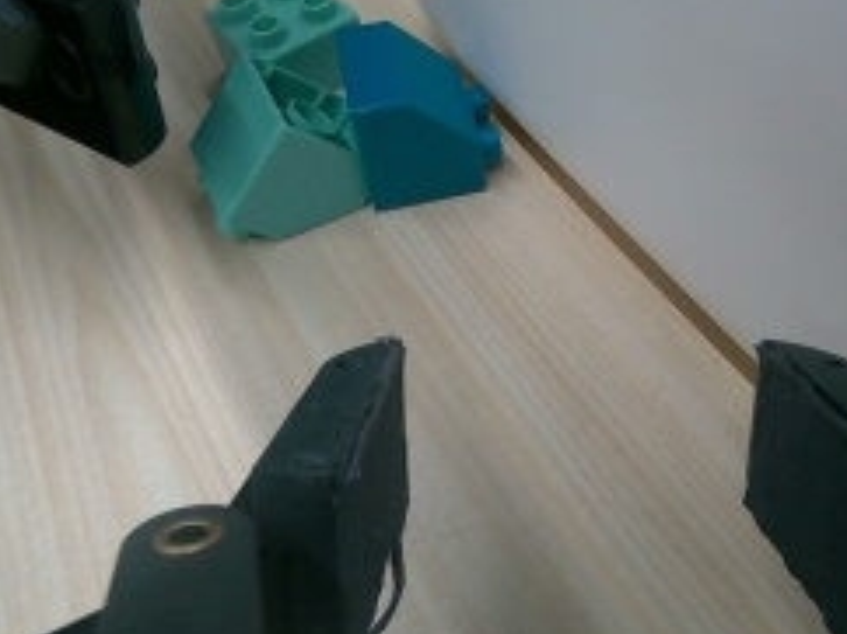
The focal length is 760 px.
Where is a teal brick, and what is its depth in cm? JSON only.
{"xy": [274, 141], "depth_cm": 16.6}
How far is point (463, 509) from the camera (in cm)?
14.9
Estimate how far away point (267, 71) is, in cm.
18.4
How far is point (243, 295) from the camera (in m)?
0.179
